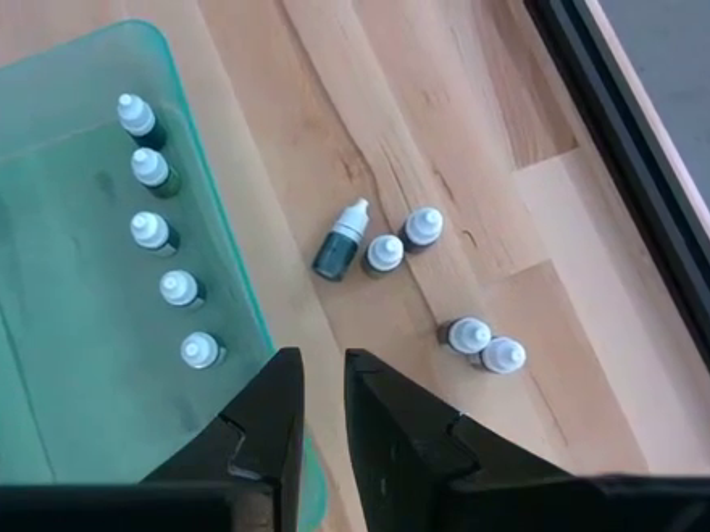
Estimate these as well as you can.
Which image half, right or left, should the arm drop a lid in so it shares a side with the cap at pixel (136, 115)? left
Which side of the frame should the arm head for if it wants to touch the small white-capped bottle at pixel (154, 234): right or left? left
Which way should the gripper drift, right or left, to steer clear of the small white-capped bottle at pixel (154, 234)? right
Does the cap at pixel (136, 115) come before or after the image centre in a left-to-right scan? before
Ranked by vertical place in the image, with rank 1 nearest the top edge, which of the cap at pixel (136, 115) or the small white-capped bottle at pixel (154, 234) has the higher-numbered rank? the small white-capped bottle
